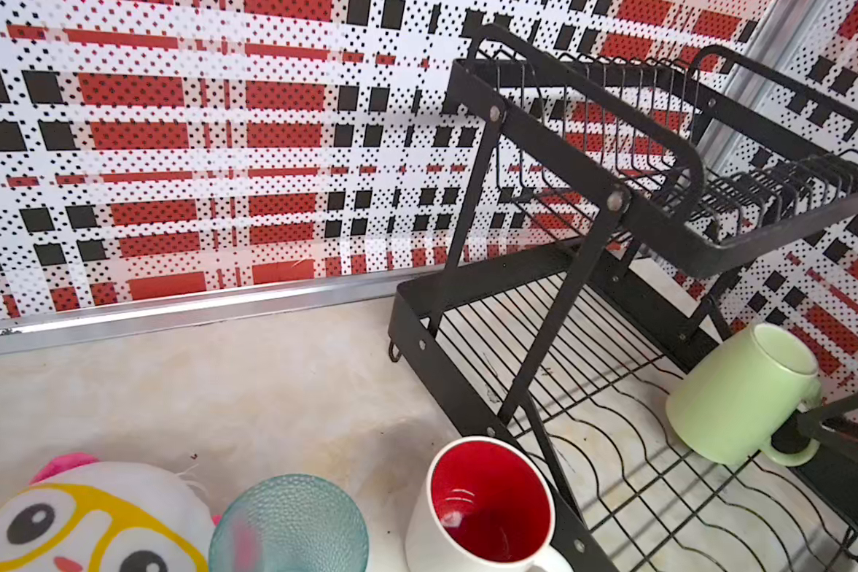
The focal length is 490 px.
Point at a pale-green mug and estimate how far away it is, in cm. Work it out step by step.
Pixel: (743, 390)
Edges: (743, 329), (743, 461)
Size in the image = 461 - 329 = 132 px
Real size ≈ 11.6 cm
Depth = focal length · real size / size in the image = 490 · 11.6 / 132 = 43.1 cm
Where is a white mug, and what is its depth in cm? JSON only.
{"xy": [480, 530], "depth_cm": 37.1}
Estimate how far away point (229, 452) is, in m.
0.38
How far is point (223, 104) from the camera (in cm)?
40.2
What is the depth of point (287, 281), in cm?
53.0
